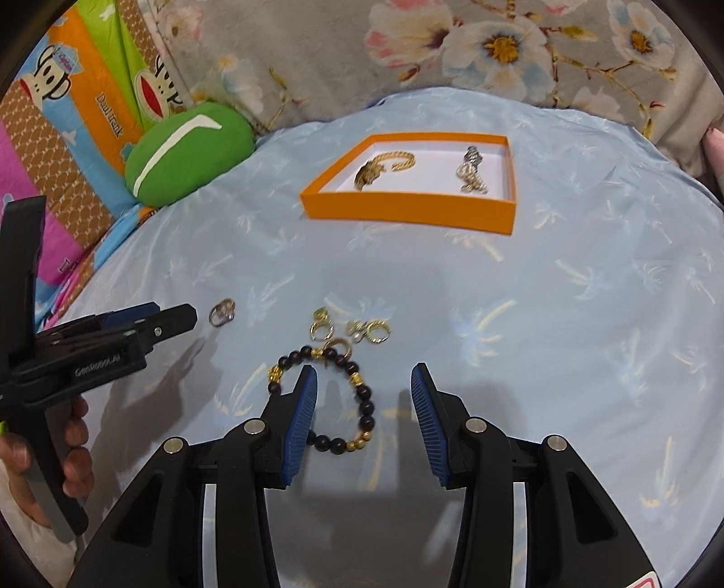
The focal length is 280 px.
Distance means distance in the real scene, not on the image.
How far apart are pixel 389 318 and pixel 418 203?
0.361 feet

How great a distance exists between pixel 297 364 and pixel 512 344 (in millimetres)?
129

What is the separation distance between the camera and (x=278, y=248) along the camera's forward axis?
0.856ft

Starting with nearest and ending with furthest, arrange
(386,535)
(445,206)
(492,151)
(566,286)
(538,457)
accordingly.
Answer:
(538,457), (386,535), (566,286), (445,206), (492,151)

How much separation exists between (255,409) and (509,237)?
0.228m

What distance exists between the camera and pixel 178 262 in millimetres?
301

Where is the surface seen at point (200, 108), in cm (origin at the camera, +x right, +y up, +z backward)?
(-44.4, 53.3, -52.5)

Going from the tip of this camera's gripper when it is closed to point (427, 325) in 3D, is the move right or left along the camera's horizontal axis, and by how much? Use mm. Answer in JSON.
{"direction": "right", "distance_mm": 37}

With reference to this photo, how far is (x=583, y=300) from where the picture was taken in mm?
150

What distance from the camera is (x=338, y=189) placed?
322mm

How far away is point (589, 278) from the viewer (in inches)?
6.30

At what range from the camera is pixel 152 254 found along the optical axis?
34.5 cm

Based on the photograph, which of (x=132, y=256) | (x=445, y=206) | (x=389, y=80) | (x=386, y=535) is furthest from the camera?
(x=389, y=80)

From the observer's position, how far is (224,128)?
1.730ft

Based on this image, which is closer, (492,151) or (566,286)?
(566,286)

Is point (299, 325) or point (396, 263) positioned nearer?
point (299, 325)

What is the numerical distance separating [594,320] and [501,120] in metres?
0.381

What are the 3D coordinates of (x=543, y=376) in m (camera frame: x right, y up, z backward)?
(0.098, -0.040, -0.127)

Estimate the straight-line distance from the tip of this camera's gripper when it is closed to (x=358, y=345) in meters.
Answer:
0.041

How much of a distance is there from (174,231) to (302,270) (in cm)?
31.9

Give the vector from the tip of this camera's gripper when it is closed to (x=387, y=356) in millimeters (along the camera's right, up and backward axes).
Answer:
(12, 6, -30)

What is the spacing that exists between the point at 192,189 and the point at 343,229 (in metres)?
0.504

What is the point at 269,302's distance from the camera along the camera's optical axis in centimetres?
21.1

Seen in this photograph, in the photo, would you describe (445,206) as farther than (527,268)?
Yes

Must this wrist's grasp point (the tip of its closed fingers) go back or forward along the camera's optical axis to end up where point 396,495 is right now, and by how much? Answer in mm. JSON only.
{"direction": "back", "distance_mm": 23}

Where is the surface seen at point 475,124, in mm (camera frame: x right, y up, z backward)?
(180, 289, -357)

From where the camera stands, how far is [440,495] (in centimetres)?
10.2
